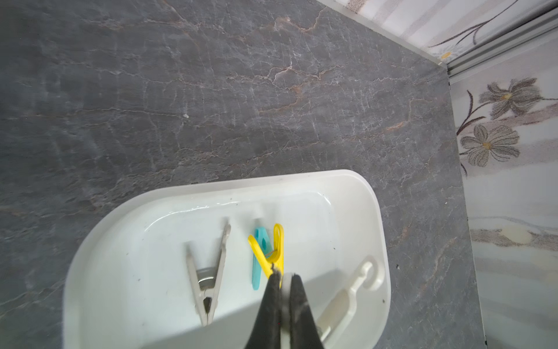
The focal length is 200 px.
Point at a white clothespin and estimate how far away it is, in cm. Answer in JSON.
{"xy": [206, 278], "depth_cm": 17.3}
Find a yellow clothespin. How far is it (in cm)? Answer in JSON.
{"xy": [274, 259], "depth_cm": 18.8}
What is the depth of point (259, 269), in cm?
19.7
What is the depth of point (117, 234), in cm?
11.9
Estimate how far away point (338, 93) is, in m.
0.293
